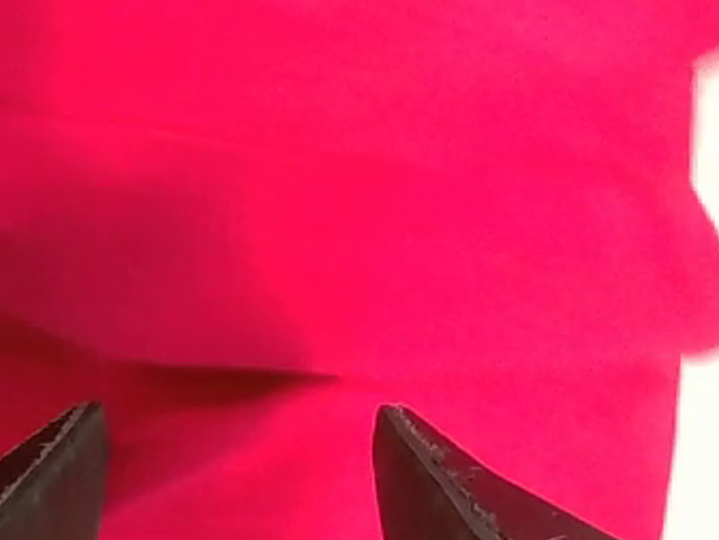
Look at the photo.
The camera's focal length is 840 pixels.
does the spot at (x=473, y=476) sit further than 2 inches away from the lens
Yes.

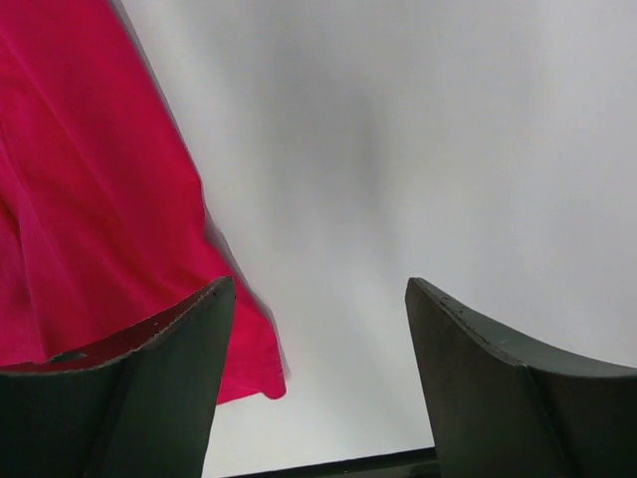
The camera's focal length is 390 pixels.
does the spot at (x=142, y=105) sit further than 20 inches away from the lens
No.

